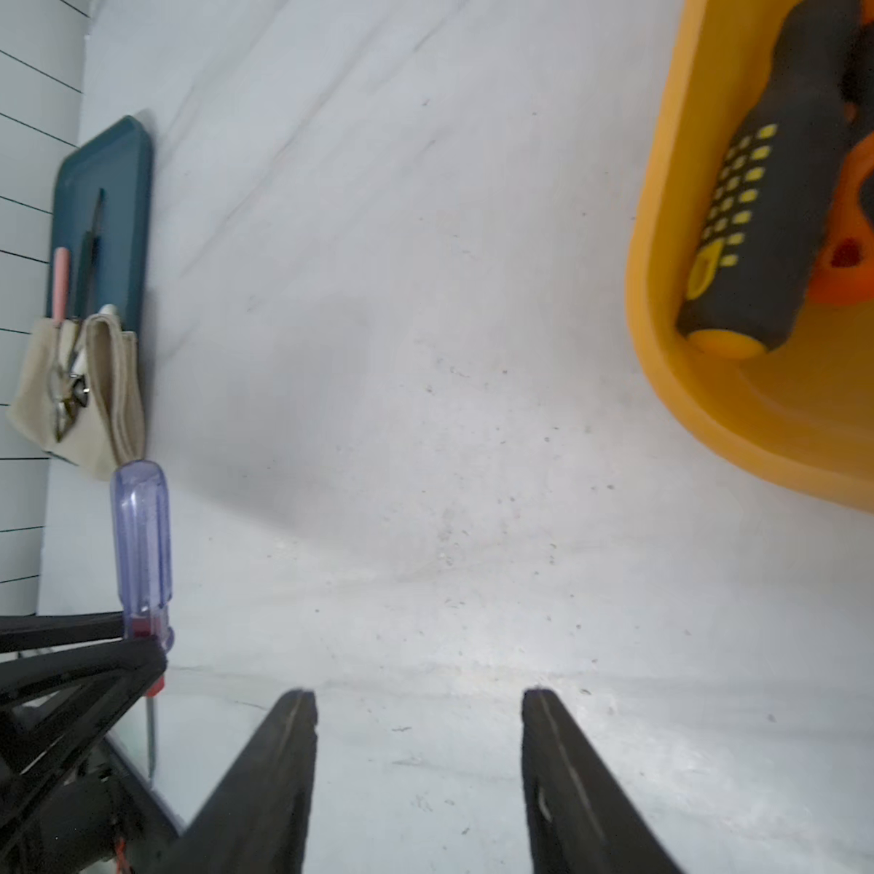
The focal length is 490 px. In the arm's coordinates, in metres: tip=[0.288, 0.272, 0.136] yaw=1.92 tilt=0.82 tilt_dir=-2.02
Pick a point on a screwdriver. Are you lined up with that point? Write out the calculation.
Screwdriver: at (778, 174)
Going straight down, the gripper lands at: (607, 601)
Offset right in the image: about 0.060 m
Offset up in the image: about 0.118 m
Image right, in the arm's axes = (cos(yaw), sin(yaw)) = (cos(1.92), sin(1.92)) = (-0.342, 0.940)
Image up, in the arm's axes = (-sin(yaw), cos(yaw)) = (-0.940, -0.342)
Move = offset right * image right + offset up * image up = 0.060 * (-0.342, 0.940) + 0.118 * (-0.940, -0.342) = (-0.131, 0.016) m
New position = tip + move = (0.288, 0.272) + (-0.131, 0.016) = (0.157, 0.288) m
Length of the move = sqrt((-0.131)^2 + 0.016^2) = 0.132 m
Lined up (within 0.02 m)? 0.132 >= 0.02, so no
